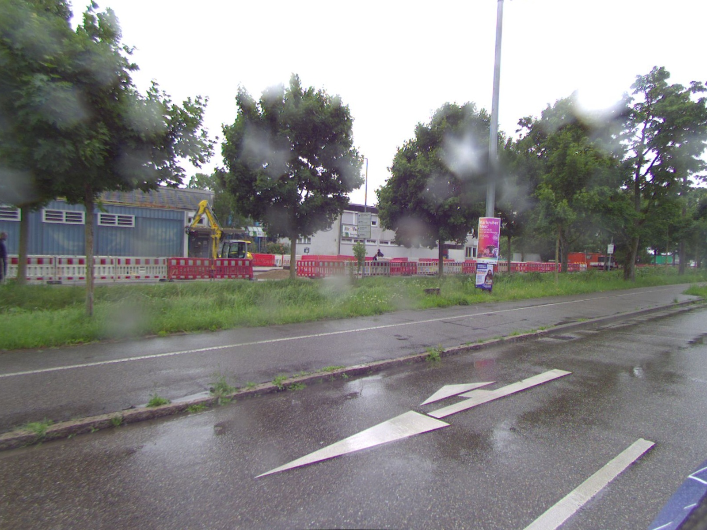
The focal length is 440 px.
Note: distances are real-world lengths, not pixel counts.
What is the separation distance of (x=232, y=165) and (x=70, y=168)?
10.7 metres

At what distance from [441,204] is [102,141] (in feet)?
62.1

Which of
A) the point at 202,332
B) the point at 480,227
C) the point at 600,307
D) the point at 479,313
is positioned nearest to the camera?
the point at 202,332

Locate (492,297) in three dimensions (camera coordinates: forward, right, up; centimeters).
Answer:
(1480, 467, -107)

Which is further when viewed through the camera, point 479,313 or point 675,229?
point 675,229

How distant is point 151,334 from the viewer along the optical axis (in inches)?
296

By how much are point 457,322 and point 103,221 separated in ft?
86.1

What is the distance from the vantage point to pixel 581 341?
8582 millimetres

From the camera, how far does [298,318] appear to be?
944 centimetres

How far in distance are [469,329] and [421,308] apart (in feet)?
10.5

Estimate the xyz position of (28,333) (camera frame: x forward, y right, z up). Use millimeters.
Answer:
(6629, -4940, -998)

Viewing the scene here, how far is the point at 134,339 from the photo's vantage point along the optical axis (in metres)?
7.21

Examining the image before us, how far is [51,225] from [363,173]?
19.4 m

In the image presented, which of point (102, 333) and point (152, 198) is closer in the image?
point (102, 333)

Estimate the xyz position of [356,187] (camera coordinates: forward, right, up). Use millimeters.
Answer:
(19909, 150, 3414)

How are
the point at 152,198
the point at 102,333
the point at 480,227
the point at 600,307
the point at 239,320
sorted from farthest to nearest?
1. the point at 152,198
2. the point at 480,227
3. the point at 600,307
4. the point at 239,320
5. the point at 102,333

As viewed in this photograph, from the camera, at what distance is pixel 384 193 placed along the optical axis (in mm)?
25397

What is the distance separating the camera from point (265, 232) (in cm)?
1946

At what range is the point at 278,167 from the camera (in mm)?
18964

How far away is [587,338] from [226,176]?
13.9 m

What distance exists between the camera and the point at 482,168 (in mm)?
25002

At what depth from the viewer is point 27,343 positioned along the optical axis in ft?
20.9

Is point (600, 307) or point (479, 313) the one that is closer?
point (479, 313)
